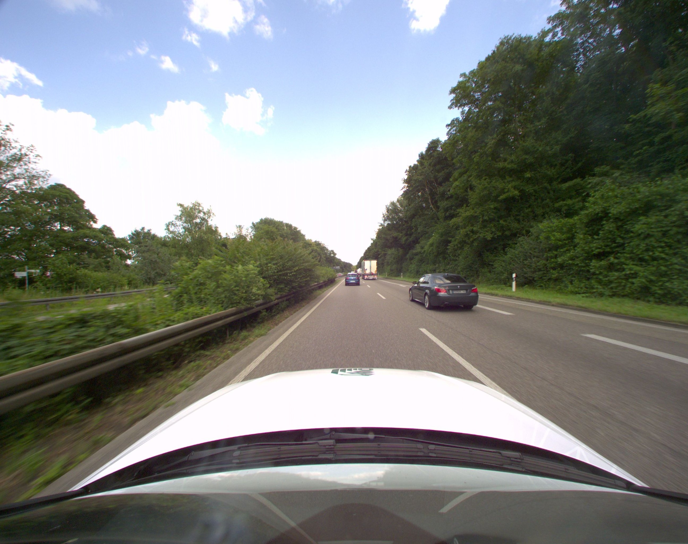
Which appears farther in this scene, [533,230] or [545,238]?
[533,230]

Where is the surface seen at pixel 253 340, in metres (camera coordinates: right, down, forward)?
(-2.19, 1.59, 5.90)

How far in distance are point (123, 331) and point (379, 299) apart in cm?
1195

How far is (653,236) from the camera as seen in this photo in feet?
30.4

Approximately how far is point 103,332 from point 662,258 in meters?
15.4

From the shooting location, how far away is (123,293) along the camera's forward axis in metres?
4.77

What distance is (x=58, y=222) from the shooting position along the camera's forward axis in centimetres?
3015

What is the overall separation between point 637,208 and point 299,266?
44.9 ft

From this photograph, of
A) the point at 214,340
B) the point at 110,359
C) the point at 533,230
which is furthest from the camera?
the point at 533,230

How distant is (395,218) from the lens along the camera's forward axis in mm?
56367

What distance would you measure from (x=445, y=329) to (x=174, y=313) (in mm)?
6266

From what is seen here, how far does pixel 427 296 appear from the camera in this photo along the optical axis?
10.5m

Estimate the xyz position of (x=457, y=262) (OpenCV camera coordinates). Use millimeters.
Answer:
(12049, -892, 28476)

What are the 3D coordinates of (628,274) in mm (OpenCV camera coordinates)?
(11104, 160, 10211)

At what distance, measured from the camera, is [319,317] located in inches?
352

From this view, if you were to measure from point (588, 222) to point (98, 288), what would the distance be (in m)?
31.5

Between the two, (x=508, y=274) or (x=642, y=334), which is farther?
(x=508, y=274)

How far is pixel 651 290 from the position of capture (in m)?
9.22

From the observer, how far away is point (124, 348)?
3084 millimetres

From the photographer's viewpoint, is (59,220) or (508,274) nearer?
(508,274)

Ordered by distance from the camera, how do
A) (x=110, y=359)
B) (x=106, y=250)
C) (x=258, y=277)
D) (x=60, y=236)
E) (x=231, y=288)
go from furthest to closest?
(x=106, y=250), (x=60, y=236), (x=258, y=277), (x=231, y=288), (x=110, y=359)

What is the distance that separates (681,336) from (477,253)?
18.7 meters

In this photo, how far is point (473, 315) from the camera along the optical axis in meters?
8.73
